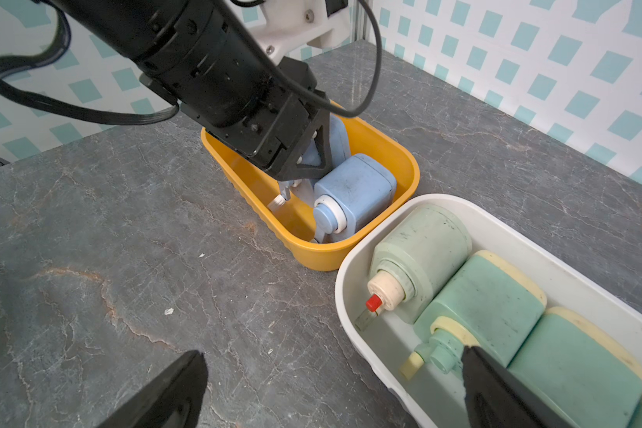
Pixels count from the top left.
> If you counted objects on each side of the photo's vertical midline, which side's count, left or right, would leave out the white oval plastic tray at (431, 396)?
left
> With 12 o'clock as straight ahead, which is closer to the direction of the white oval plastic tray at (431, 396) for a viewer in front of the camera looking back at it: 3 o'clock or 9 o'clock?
9 o'clock
